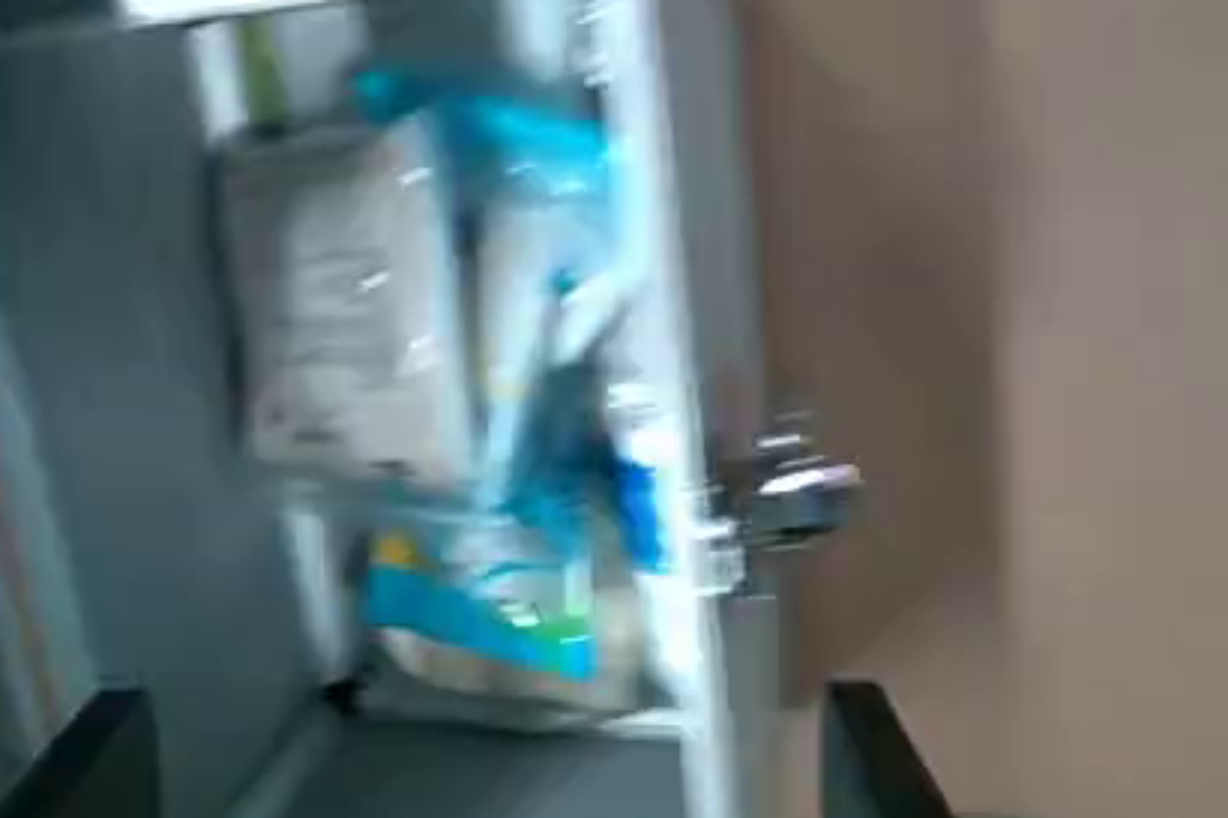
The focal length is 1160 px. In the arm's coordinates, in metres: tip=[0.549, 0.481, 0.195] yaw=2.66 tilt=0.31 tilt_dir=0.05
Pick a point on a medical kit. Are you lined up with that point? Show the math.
Medical kit: pixel (666, 471)
Going straight down, the gripper lands at: (711, 307)
Offset right in the picture ≈ 0.009 m (measured parallel to the ground, though from here the point appears left of the landing spot)
Offset up in the picture ≈ 0.002 m
Picture right, in the arm's axes = (cos(yaw), sin(yaw)) = (cos(2.66), sin(2.66)) = (-0.886, 0.463)
Picture up, in the arm's axes = (-sin(yaw), cos(yaw)) = (-0.463, -0.886)
Move = offset right * picture right + offset up * picture up = 0.009 * (-0.886, 0.463) + 0.002 * (-0.463, -0.886) = (-0.009, 0.002) m
Target = tip + move = (0.549, 0.481) + (-0.009, 0.002) = (0.540, 0.483) m
Distance to move = sqrt((-0.009)^2 + 0.002^2) = 0.009 m
Lined up (within 0.02 m)? 0.009 < 0.02, so yes
